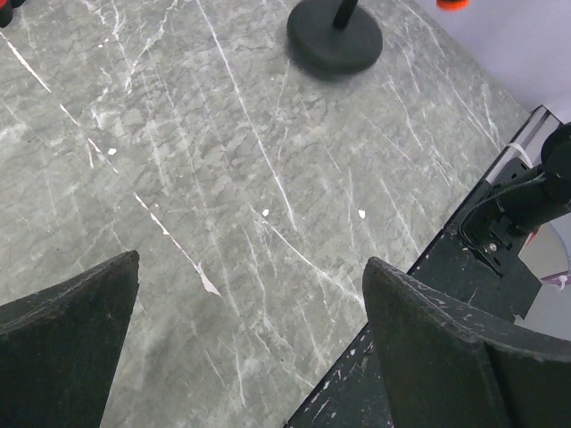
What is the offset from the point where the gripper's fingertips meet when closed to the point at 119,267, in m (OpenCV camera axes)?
(-0.042, 0.000, -0.021)

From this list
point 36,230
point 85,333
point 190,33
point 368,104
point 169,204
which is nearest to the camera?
point 85,333

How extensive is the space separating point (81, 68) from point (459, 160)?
44.9 centimetres

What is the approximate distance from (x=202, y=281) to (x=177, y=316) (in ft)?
0.11

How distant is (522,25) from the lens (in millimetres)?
620

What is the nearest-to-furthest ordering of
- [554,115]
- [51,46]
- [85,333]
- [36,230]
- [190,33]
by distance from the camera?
[85,333]
[36,230]
[51,46]
[190,33]
[554,115]

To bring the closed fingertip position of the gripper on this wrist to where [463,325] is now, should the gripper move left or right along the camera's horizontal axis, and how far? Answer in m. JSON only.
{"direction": "right", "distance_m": 0.051}

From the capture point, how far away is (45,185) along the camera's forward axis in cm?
28.4

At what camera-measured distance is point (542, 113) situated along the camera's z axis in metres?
0.66

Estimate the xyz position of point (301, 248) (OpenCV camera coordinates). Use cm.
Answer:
(1.4, 3.1, 35.2)

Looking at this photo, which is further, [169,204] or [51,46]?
[51,46]

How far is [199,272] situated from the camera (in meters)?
0.30

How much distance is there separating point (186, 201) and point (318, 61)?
0.24 m

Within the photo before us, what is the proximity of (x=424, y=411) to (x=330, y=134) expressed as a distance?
0.37m

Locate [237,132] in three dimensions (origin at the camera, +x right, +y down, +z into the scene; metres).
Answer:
(-0.048, -0.081, 0.382)

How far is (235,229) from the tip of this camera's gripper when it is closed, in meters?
0.19

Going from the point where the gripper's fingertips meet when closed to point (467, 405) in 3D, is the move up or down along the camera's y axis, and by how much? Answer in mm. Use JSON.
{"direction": "down", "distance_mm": 18}

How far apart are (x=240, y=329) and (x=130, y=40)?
0.30m

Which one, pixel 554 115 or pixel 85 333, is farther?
pixel 554 115

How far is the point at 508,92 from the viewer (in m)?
0.65

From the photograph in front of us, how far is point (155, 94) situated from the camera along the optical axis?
363 millimetres

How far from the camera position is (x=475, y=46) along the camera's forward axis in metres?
0.66

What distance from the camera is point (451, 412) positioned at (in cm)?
8.0

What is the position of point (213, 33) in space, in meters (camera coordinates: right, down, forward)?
(-0.082, -0.204, 0.431)

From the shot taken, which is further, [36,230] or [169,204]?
[169,204]

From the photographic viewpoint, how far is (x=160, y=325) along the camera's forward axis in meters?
0.28

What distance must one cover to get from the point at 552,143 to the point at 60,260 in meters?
0.47
